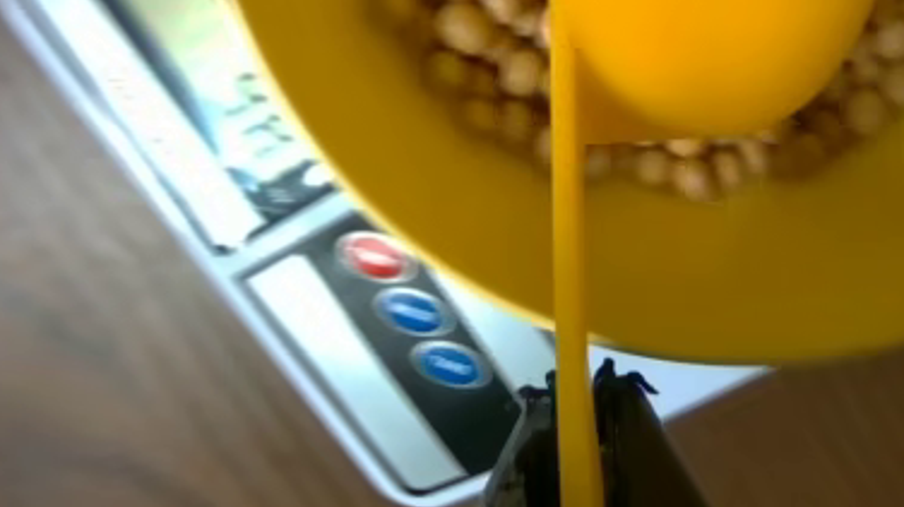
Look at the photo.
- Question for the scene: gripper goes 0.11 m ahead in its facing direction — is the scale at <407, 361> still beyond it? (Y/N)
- N.
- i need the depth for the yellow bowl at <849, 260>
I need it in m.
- Approx. 0.135 m.
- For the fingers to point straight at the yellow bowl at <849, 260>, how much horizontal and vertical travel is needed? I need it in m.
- Right: 0.050 m, up: 0.001 m.
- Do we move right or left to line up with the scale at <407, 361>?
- Left.
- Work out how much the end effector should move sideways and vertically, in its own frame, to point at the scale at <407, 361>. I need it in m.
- Left: 0.034 m, down: 0.038 m.
